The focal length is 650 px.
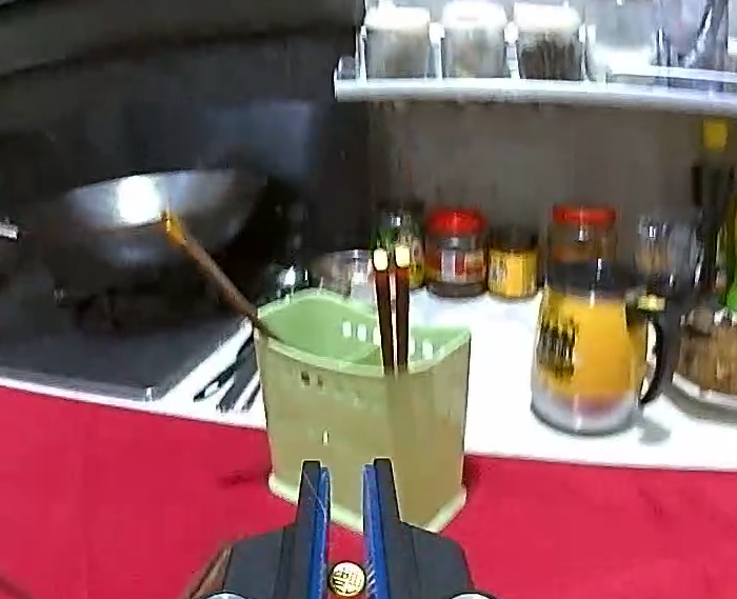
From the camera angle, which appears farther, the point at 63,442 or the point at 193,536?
the point at 63,442

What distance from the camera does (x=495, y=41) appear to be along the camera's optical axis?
2.361 feet

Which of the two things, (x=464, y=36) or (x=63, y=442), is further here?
(x=464, y=36)

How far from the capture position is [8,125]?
1024 mm

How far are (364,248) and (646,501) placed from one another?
1.952 feet

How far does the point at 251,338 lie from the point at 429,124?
379mm

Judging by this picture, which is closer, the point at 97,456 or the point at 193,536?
the point at 193,536

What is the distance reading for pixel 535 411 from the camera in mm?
583

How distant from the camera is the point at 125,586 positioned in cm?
36.9

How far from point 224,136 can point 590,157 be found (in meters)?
0.526

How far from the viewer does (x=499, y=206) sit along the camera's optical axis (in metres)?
0.879

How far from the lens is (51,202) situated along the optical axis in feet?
2.865

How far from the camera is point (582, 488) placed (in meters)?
0.458

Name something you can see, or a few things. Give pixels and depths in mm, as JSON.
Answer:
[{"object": "yellow mug", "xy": [588, 352], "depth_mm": 502}, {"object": "pale green perforated utensil holder", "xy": [365, 415], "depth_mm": 394}, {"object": "red cloth", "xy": [702, 583], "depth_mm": 348}]

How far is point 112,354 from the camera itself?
0.698 meters

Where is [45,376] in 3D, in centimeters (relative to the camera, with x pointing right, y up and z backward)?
(-35.4, -8.3, -64.7)

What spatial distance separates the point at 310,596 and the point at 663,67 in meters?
0.751

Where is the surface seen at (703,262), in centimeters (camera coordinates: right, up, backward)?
(43.8, 5.1, -76.6)
